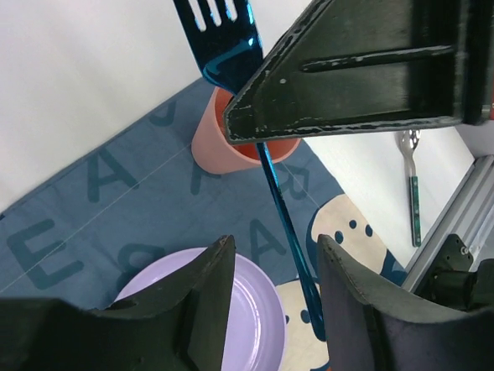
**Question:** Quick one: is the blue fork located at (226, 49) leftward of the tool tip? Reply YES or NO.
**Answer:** YES

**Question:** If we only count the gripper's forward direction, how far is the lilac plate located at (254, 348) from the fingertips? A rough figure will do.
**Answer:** 3cm

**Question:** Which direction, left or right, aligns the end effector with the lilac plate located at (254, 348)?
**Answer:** Left

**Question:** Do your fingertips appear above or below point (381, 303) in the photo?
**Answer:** Above

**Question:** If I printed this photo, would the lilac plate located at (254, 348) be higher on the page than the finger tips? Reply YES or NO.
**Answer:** NO

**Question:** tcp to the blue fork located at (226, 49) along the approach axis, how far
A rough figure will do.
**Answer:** 3cm

